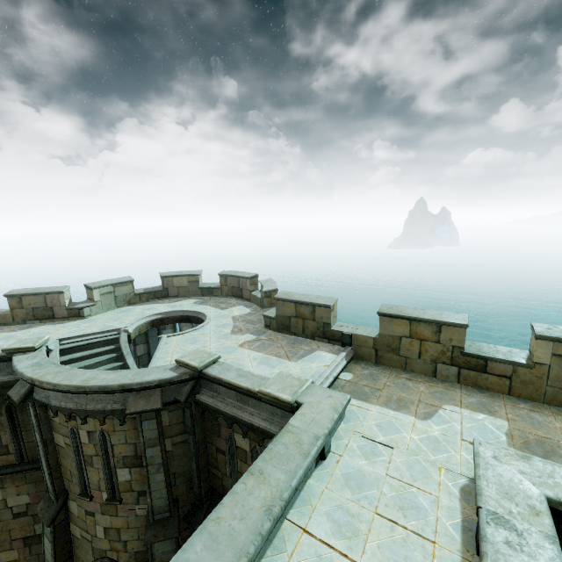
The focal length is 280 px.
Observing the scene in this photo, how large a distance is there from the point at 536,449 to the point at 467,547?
10.1ft

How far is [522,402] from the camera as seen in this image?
714cm

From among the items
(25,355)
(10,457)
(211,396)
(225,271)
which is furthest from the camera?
(225,271)

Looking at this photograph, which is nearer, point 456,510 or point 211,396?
point 456,510

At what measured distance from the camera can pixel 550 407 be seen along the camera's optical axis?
6949 millimetres

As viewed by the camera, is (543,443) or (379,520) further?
(543,443)

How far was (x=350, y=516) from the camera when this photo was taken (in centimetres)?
448

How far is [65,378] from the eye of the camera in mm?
7953

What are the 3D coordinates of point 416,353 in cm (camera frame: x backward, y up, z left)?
(-849, -219, -410)

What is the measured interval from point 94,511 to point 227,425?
5522mm

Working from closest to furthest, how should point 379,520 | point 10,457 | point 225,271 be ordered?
point 379,520, point 10,457, point 225,271

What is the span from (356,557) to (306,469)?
124 centimetres

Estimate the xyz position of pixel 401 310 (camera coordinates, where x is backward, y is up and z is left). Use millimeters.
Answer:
(-8727, -914, -3750)

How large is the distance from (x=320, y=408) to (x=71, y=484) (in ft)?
29.9

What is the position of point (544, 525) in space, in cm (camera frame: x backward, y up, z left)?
(-375, -326, -352)

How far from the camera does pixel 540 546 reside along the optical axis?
11.5ft

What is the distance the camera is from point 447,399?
7.35 m

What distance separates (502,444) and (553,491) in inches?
66.9

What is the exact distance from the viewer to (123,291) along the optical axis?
1509 centimetres

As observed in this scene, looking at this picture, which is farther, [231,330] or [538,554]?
[231,330]

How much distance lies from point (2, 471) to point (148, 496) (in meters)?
6.56

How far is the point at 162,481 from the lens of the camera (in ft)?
27.8

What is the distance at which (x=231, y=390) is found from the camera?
25.6ft
